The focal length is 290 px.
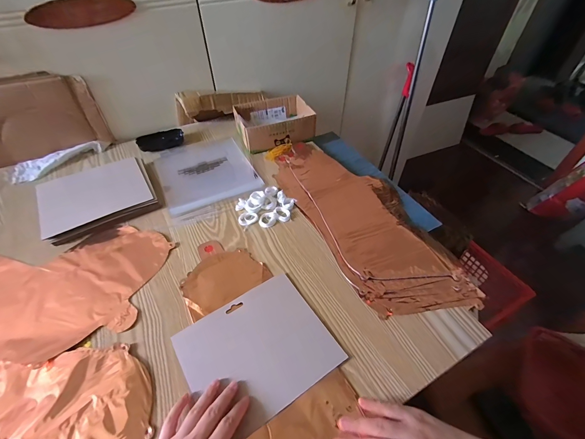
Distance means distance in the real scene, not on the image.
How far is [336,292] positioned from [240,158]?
0.401 metres

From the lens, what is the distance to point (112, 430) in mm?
338

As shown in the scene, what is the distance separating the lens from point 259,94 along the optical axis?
2.777ft

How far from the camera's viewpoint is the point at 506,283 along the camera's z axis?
2.635ft

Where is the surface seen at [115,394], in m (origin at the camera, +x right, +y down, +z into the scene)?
(-0.224, 0.222, 0.363)

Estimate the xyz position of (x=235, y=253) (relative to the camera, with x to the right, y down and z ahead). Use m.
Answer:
(-0.102, 0.061, 0.511)

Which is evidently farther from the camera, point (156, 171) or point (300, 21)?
point (300, 21)

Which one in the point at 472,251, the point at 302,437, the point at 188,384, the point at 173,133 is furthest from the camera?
the point at 472,251

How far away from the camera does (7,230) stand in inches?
21.96

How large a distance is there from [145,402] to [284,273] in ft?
0.828

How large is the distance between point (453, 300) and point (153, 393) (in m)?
0.449

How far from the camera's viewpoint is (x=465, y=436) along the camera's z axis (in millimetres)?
313

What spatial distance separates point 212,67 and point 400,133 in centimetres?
83.8

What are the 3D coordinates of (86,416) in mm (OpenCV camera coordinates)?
(-249, 238, 347)

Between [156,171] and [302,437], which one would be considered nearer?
[302,437]

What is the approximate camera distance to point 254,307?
44.3 cm

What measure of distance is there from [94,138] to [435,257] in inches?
33.00

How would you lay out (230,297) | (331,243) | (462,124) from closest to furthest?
(230,297) < (331,243) < (462,124)

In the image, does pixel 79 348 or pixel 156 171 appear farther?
pixel 156 171

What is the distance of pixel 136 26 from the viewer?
64.5cm

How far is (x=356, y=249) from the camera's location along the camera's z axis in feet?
1.681

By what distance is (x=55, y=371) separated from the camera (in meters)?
0.382

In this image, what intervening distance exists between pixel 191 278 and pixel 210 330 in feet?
0.319
